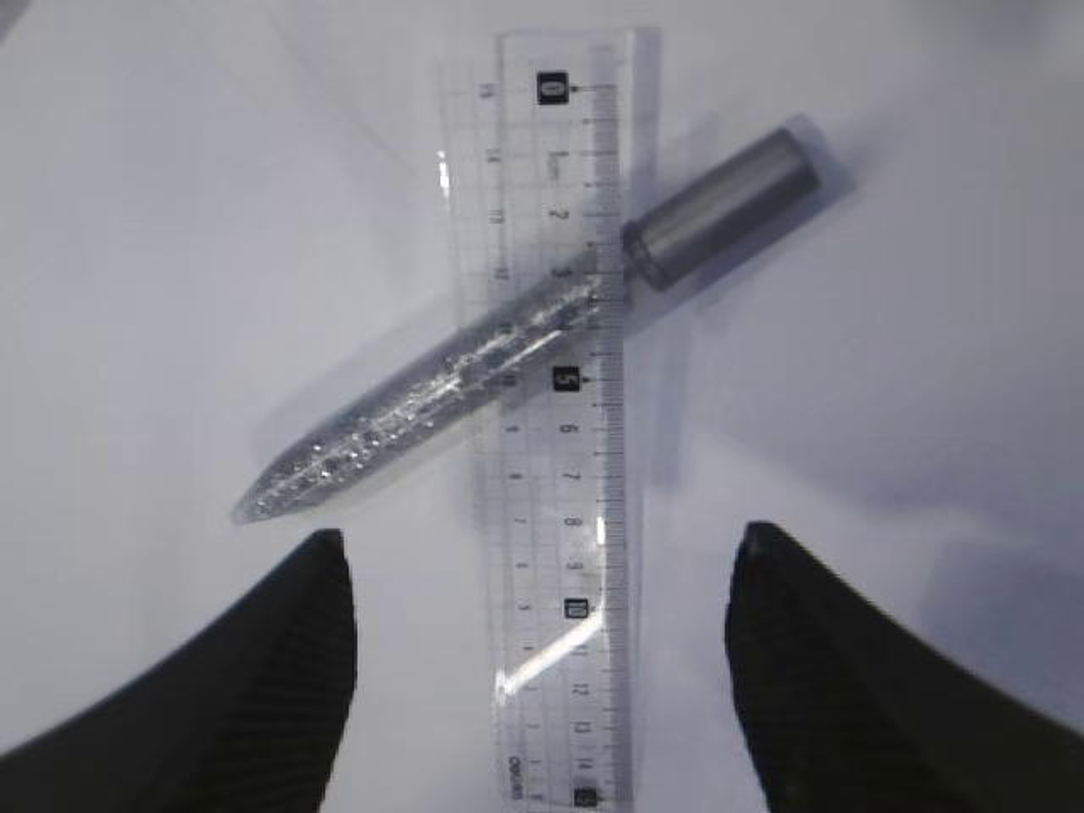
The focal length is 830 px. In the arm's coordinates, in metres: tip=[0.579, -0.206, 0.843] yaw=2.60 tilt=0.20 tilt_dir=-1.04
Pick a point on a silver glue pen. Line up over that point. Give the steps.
Silver glue pen: at (766, 178)
Going straight down, the gripper lands at: (570, 442)
Gap right in the image: about 0.032 m
Gap up in the image: about 0.050 m
Image right, in the arm's axes = (cos(yaw), sin(yaw)) = (cos(2.60), sin(2.60)) = (-0.857, 0.516)
Image up, in the arm's axes = (-sin(yaw), cos(yaw)) = (-0.516, -0.857)
Move = gap right * image right + gap up * image up = 0.032 * (-0.857, 0.516) + 0.050 * (-0.516, -0.857) = (-0.053, -0.026) m
Target = tip + move = (0.579, -0.206) + (-0.053, -0.026) = (0.526, -0.232) m
Distance to move = sqrt((-0.053)^2 + (-0.026)^2) = 0.059 m
Already lined up (within 0.02 m)? 0.059 >= 0.02, so no
